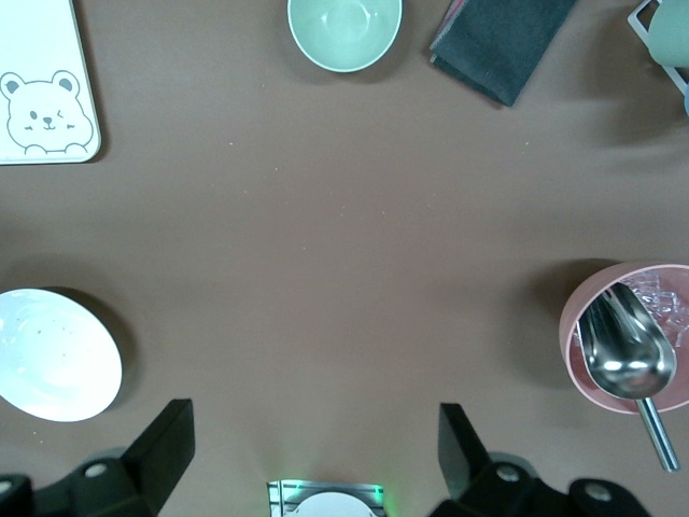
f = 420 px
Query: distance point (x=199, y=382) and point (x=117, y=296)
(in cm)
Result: 18.1
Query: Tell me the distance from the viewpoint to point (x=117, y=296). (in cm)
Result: 61.7
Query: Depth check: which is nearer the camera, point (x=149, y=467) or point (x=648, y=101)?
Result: point (x=149, y=467)
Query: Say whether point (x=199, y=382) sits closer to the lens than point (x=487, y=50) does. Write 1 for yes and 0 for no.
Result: 0
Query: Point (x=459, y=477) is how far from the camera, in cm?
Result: 12.1
